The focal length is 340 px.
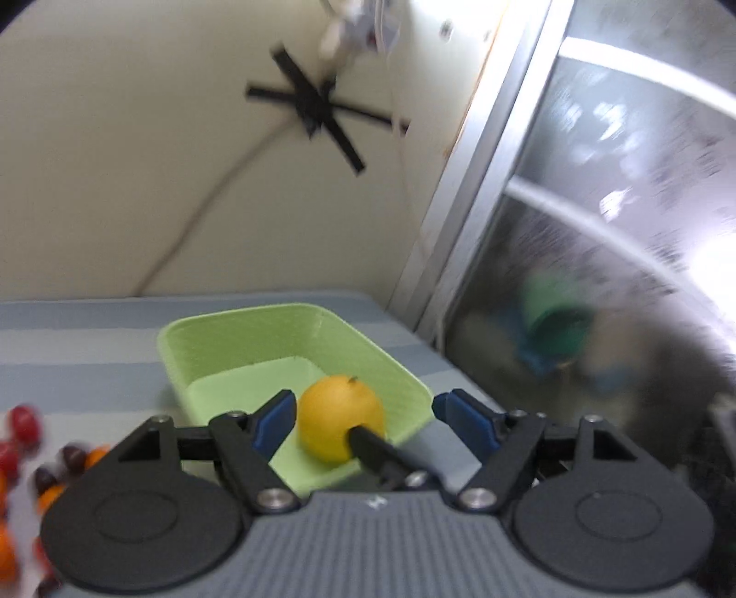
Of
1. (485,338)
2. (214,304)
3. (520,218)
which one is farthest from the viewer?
(485,338)

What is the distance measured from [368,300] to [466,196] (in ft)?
0.755

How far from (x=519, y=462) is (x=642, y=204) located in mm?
450

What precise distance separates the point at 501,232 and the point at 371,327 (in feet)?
0.843

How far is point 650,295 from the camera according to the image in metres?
0.342

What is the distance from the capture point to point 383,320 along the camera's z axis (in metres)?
0.489

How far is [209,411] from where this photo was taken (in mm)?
239

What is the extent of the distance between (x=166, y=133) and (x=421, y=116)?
1.127ft

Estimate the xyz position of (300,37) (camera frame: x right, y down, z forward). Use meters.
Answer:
(-0.085, -0.311, 0.282)

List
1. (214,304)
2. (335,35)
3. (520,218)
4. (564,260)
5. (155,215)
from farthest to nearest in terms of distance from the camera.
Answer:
(520,218) > (564,260) > (214,304) > (155,215) > (335,35)

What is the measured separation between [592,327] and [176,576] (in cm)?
50.4

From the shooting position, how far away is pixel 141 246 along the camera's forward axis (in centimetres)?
31.8

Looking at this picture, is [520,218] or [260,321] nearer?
[260,321]

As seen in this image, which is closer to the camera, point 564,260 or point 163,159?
point 163,159

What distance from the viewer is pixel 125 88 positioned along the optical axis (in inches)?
8.29

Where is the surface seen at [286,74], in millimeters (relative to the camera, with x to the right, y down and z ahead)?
(-100, -268, 301)

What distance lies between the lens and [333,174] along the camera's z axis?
41.9 centimetres

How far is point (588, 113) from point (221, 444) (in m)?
0.561

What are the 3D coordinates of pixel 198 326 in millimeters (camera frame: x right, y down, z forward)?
(-144, 8, 251)

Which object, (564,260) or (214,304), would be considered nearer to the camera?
(214,304)

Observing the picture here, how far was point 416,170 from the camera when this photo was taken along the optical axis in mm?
492

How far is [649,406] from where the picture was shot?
0.345 meters

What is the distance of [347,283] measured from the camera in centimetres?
54.2
